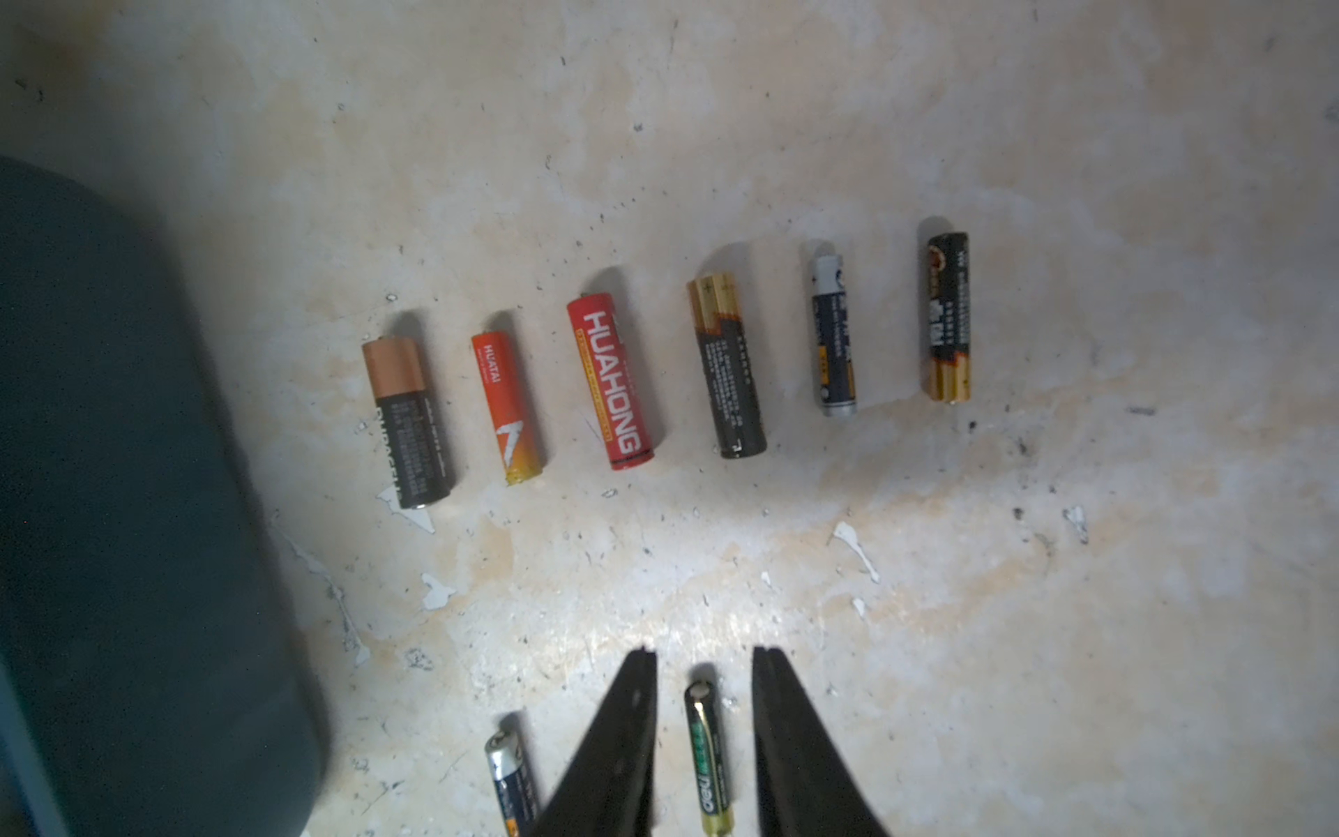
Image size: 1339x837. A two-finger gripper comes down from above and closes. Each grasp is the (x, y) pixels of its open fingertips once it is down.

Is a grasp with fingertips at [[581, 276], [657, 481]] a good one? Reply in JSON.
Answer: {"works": true}

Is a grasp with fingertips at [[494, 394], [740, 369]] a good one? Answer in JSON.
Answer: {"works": false, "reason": "blocked"}

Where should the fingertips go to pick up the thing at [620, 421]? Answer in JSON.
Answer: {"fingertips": [[561, 398], [672, 364]]}

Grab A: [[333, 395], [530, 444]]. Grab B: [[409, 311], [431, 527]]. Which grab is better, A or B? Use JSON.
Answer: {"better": "B", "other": "blocked"}

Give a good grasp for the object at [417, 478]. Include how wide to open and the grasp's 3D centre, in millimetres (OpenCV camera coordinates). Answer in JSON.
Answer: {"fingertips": [[371, 432], [471, 409]], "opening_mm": 34, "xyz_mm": [-82, 3, 148]}

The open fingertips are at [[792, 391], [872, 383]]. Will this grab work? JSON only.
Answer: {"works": true}

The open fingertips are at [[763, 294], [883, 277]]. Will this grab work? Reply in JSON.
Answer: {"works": true}

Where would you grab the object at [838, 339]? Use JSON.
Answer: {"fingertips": [[775, 345], [884, 331]]}

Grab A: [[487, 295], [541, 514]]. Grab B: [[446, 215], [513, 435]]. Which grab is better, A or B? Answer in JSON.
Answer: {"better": "A", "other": "finger_hits_object"}

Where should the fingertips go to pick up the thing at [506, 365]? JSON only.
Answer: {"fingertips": [[467, 420], [562, 393]]}

